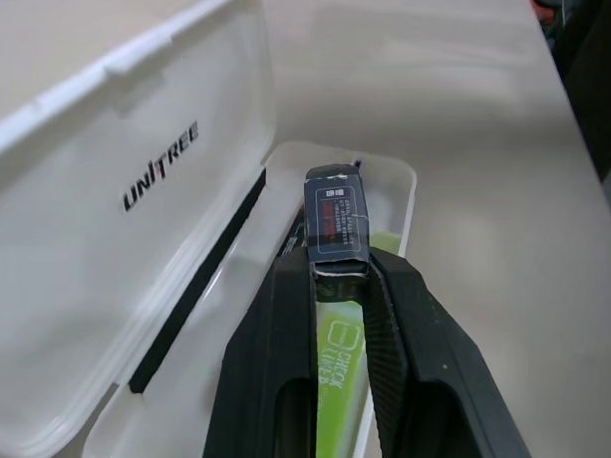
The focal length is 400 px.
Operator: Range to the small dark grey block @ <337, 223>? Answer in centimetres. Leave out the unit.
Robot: 9.9
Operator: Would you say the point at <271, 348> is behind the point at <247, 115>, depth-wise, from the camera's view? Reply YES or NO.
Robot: NO.
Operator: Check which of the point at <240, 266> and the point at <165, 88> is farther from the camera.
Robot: point at <240, 266>
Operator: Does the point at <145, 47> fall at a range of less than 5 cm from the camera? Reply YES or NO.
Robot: NO.
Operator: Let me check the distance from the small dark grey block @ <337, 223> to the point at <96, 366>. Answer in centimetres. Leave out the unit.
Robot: 9.8
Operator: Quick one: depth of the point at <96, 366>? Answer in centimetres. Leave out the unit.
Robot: 13.1
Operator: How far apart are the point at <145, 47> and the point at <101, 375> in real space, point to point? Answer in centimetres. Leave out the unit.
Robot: 10.7
